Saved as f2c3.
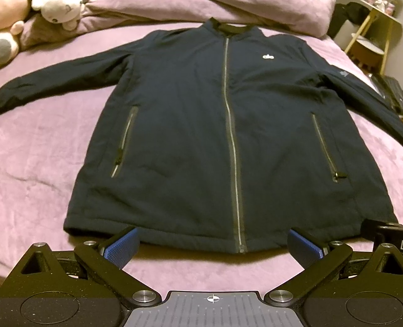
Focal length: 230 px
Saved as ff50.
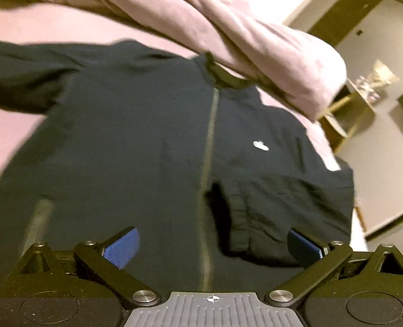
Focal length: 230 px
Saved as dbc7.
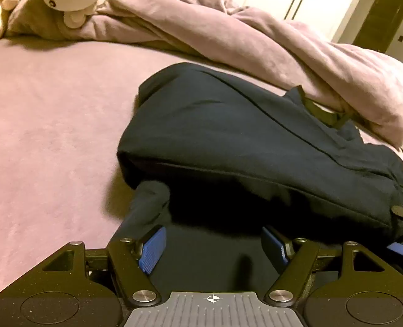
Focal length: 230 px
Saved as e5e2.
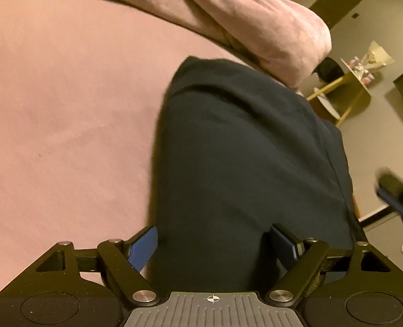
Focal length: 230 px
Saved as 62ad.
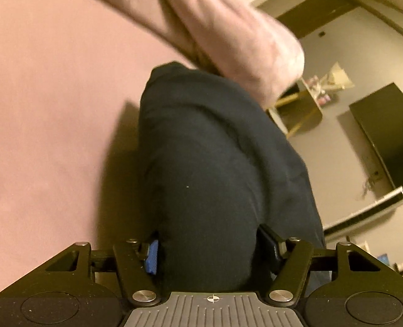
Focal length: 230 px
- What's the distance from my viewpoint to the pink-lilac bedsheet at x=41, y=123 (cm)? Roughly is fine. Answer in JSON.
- {"value_cm": 19}
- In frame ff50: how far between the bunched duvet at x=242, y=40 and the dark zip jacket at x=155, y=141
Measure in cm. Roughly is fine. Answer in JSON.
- {"value_cm": 45}
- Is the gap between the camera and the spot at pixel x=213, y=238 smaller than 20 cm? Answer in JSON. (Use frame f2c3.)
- {"value": false}
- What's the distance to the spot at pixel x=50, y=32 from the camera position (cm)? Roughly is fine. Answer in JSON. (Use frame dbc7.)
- {"value_cm": 41}
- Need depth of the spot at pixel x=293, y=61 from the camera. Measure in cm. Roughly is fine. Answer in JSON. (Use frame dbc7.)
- {"value_cm": 50}
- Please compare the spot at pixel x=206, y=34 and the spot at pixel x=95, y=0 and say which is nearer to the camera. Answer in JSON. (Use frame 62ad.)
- {"value": "spot at pixel x=95, y=0"}
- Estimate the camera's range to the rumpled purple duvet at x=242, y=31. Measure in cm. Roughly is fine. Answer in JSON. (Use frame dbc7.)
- {"value_cm": 47}
